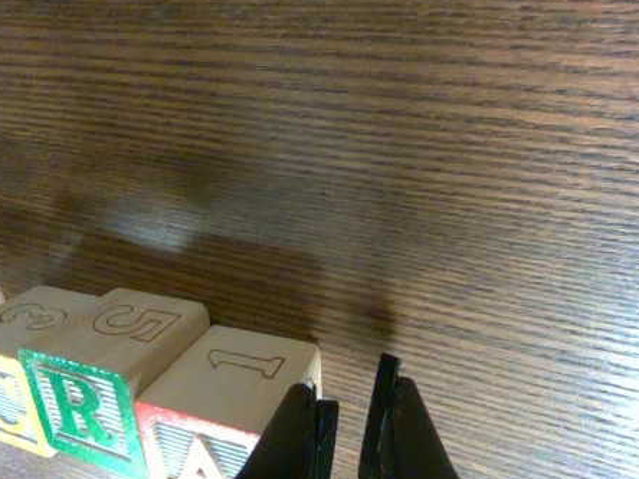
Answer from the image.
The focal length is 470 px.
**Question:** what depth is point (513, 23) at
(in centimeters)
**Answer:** 7.5 cm

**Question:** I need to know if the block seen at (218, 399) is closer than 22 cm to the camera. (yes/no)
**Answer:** yes

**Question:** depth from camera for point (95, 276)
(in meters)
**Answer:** 0.130 m

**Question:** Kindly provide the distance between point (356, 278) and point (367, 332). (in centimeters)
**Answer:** 1.4 cm

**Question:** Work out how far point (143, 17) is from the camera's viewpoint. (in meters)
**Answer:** 0.097 m

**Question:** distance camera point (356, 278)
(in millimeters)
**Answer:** 102 mm

